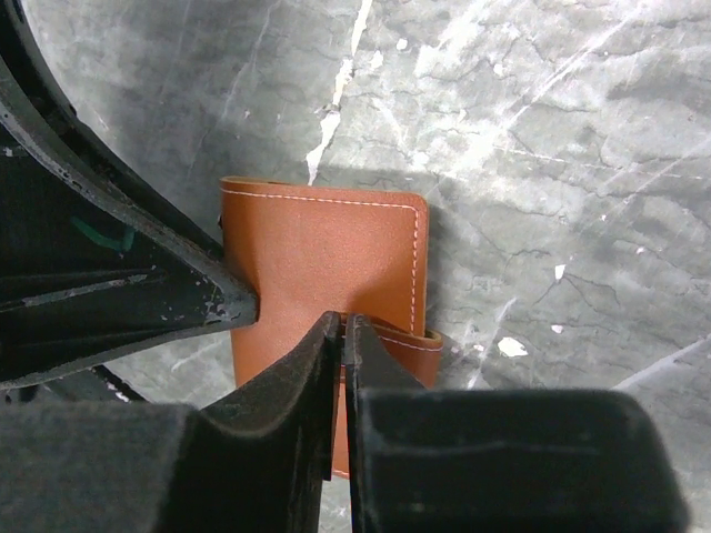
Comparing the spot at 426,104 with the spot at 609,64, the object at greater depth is the spot at 426,104.
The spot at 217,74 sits 17.0 cm from the camera.
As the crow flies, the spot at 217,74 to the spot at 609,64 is 12.5 cm.
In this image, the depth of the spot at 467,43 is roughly 13.0 cm.
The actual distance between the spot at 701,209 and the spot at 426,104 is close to 7.6 cm.
